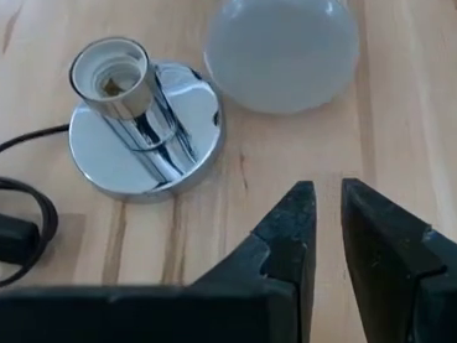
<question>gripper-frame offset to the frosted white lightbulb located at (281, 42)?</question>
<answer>left: 1.4 centimetres, then up: 2.6 centimetres, then forward: 14.4 centimetres</answer>
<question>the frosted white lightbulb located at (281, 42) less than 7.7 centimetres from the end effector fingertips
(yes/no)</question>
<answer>no</answer>
